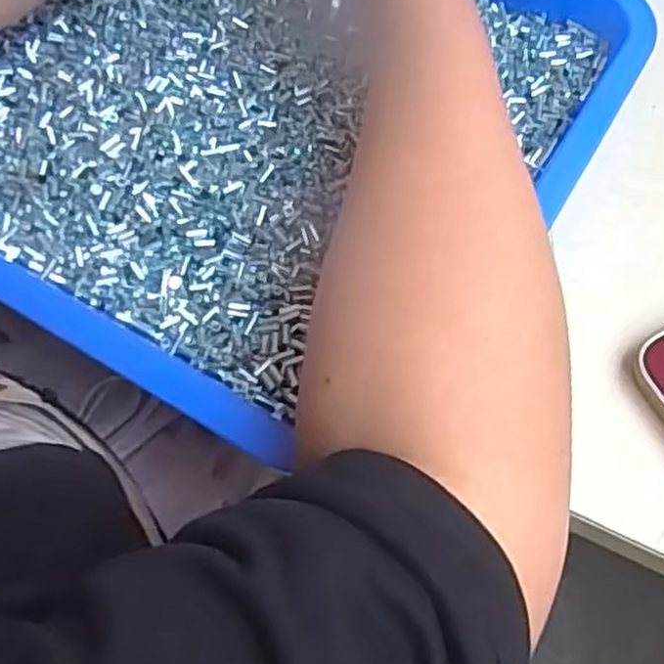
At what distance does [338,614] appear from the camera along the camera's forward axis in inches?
6.53

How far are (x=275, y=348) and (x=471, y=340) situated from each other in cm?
13.1

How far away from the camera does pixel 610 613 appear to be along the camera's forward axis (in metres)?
0.914

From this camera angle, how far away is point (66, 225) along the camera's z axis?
369mm

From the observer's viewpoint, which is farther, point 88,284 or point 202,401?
point 88,284

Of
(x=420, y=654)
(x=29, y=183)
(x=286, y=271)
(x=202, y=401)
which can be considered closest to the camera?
(x=420, y=654)

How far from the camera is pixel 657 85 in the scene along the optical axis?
36.2 cm

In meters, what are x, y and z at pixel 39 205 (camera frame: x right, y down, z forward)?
(-0.135, -0.063, 0.378)

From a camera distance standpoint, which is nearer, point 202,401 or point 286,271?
point 202,401

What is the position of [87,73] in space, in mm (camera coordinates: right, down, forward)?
(-125, -137, 403)

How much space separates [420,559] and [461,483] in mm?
26

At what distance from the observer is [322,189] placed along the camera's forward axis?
0.349 metres

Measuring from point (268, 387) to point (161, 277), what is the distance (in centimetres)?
7.5

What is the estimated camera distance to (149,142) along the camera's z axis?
0.364m

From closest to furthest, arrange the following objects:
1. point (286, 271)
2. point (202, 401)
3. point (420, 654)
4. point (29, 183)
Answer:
point (420, 654), point (202, 401), point (286, 271), point (29, 183)

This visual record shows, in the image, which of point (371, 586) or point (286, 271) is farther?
point (286, 271)

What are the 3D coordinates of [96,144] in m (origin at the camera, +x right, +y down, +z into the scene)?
(-0.111, -0.093, 0.376)

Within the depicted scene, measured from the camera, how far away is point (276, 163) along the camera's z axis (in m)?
0.358

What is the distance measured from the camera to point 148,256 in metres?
0.352

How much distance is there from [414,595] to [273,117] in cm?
26.7

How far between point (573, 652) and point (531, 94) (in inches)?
30.50

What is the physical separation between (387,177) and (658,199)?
0.157 m

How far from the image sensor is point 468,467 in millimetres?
198
